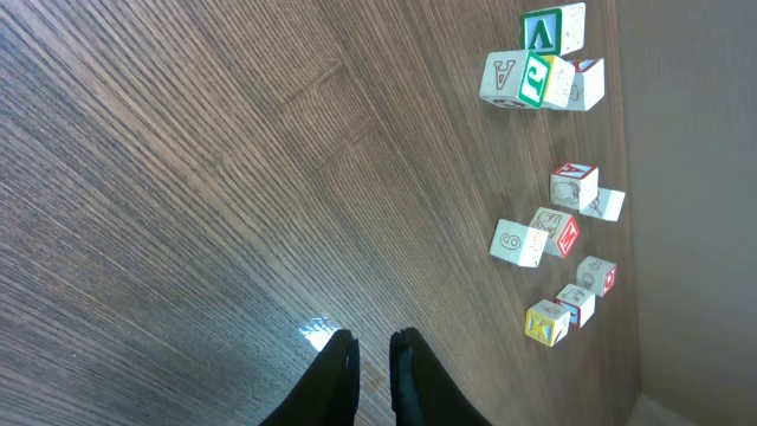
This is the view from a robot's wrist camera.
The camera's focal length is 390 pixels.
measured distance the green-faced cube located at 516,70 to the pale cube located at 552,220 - 14.4 centimetres
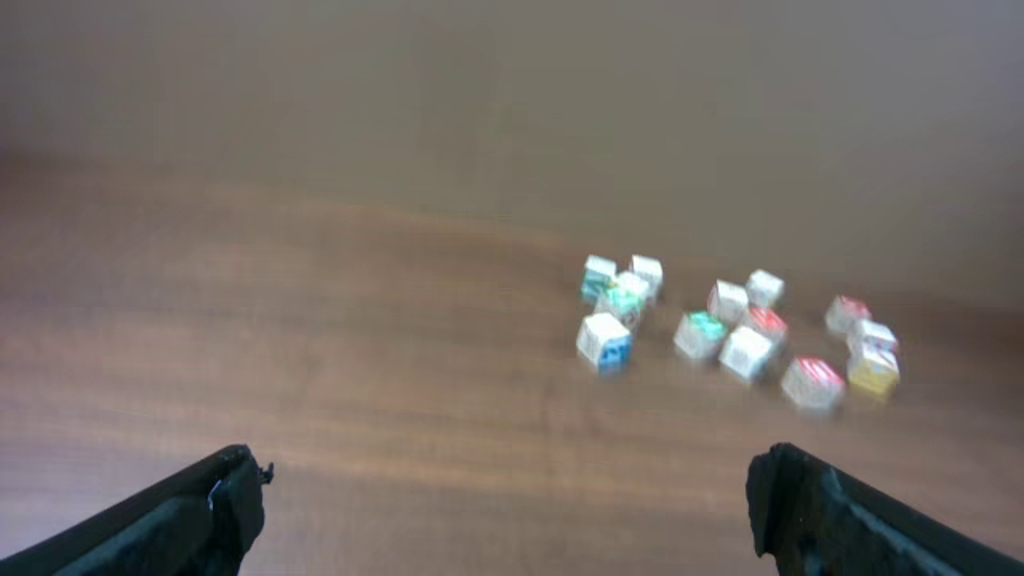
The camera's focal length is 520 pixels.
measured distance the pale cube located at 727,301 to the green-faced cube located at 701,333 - 8.7 centimetres
